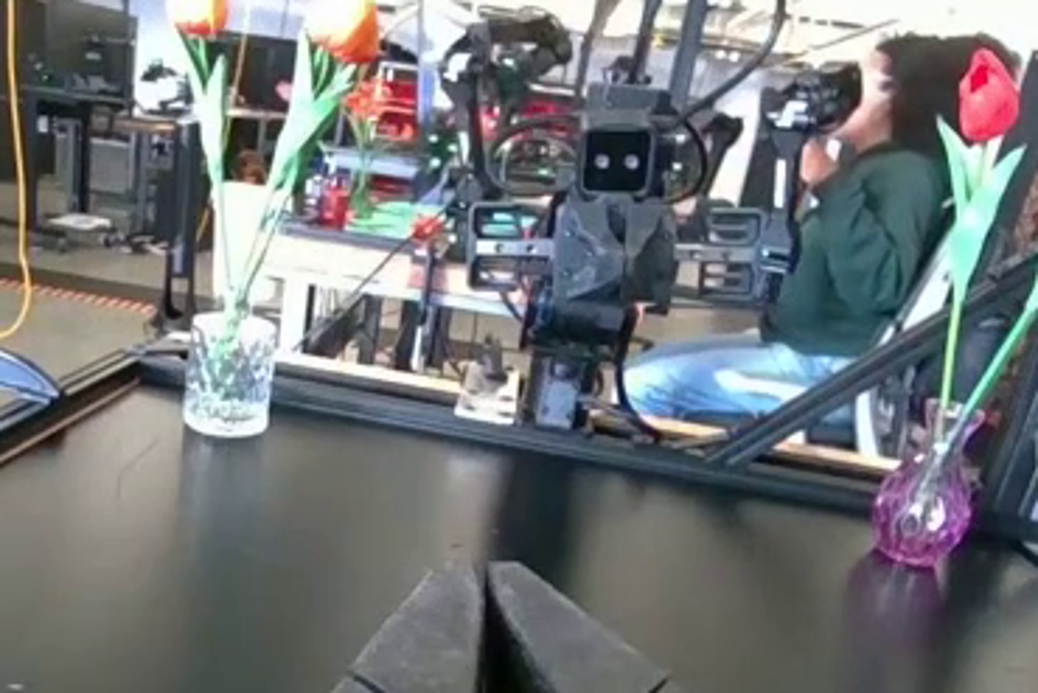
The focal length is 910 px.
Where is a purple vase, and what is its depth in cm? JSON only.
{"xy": [924, 495], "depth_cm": 62.6}
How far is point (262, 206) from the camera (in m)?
0.64
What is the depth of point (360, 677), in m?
0.07
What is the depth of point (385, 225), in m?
2.10
